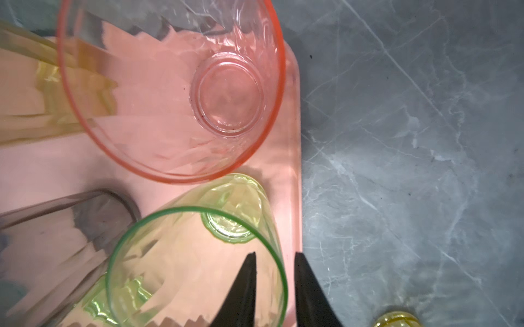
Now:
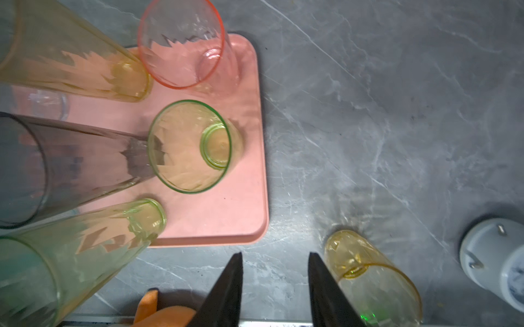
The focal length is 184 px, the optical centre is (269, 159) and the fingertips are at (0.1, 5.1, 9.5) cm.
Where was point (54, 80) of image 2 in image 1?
out of view
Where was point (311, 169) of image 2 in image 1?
[362, 238]
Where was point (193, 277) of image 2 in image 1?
out of view
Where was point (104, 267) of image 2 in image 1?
out of view
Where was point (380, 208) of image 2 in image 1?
[446, 287]
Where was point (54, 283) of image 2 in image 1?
out of view
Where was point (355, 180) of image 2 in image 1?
[420, 253]
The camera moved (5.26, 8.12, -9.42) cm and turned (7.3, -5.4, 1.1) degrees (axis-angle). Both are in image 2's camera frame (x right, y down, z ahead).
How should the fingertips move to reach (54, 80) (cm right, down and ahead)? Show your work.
Same point in image 1: out of view, so can't triangulate
Depth ≈ 16.4 cm
Right of the camera ≈ -19.3 cm
Down from the camera ≈ -6.6 cm
From the fingertips = (right, down, depth) - fingertips = (-19.3, -6.6, 16.4) - (0.1, 5.1, 9.5) = (-19.4, -11.7, 6.9) cm
Between the fingers? no
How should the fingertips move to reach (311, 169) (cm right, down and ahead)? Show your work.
Same point in image 1: (362, 238)
Lens distortion: small
With the camera's turn undone = (362, 238) rotated by (-7.3, 5.4, -1.1) degrees = (394, 271)
Shift in y = 271 - 169 = 102 px
Pixels from centre = 271 - 159 = 112 px
Depth = (focal length × move down - pixels from centre × move ahead) / shift = (184 × 8.12 - 112 × (-9.42)) / 102 = (1494.08 - (-1055.04)) / 102 = 2549.12 / 102 = 25.0 cm
Right of the camera ≈ 5.6 cm
Down from the camera ≈ 1.2 cm
From the fingertips = (right, down, depth) - fingertips = (5.6, 1.2, 25.0) - (0.1, 5.1, 9.5) = (5.5, -3.9, 15.5) cm
Between the fingers? no
